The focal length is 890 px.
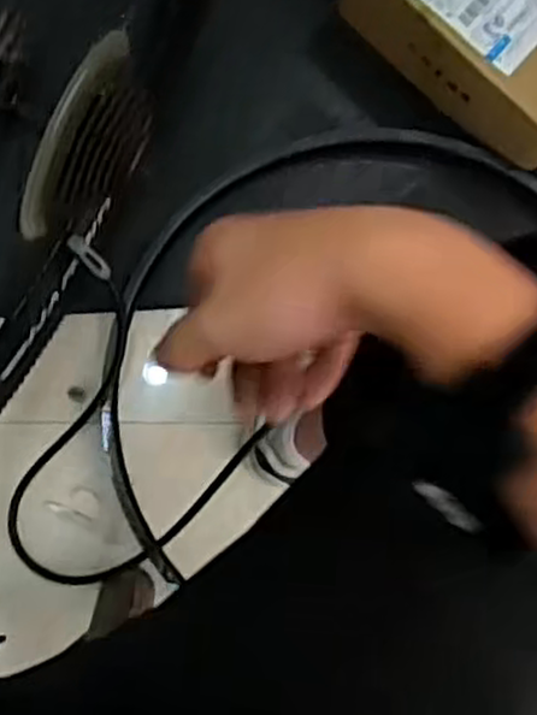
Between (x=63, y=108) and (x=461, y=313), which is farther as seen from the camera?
(x=63, y=108)

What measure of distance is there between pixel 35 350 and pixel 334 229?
599 millimetres

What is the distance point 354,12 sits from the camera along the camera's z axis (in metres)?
0.951

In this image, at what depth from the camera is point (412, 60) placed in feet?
3.076

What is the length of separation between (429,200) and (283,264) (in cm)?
67.5

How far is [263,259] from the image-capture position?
12.91 inches

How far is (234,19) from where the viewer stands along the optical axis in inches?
37.60

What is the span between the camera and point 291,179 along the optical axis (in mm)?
983

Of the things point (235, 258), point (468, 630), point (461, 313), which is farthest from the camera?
point (468, 630)

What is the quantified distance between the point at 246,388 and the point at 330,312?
10.6cm

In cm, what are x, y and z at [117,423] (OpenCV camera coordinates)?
(-15.9, 6.9, 91.7)

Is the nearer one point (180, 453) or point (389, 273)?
point (389, 273)

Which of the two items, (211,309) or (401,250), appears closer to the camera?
(401,250)

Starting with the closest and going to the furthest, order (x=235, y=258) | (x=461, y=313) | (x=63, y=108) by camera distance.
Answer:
(x=461, y=313), (x=235, y=258), (x=63, y=108)

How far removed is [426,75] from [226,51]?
21.3 centimetres

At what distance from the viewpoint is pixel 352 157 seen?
97.2 cm

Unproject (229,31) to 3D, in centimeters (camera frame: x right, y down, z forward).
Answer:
(-4.4, -34.8, 95.8)

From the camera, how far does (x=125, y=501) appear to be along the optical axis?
0.910 metres

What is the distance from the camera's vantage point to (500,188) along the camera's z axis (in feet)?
3.098

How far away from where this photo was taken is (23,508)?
920 millimetres

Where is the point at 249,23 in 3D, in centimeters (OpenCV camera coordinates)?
(-2.2, -35.8, 96.2)

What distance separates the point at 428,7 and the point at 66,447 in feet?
1.856

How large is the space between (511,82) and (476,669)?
59.6cm
